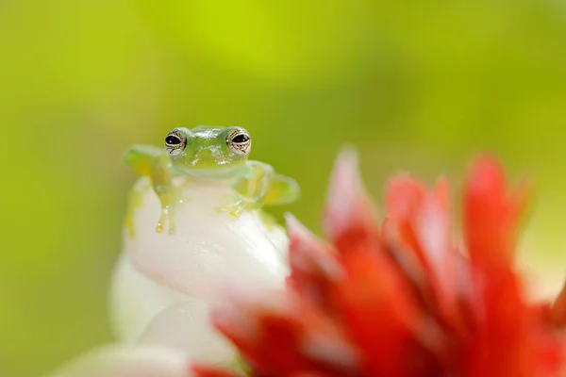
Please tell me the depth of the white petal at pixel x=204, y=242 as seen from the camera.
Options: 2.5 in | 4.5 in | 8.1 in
4.5 in
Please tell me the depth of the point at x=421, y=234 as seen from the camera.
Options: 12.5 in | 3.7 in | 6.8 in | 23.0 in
3.7 in
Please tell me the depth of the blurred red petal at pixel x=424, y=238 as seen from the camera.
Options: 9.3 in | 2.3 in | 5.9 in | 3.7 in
3.7 in
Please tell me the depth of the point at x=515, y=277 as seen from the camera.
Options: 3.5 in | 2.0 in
3.5 in
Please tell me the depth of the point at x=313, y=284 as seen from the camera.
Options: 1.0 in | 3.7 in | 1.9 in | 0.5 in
3.7 in
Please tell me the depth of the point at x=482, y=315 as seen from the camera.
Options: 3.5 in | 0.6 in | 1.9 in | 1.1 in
3.5 in
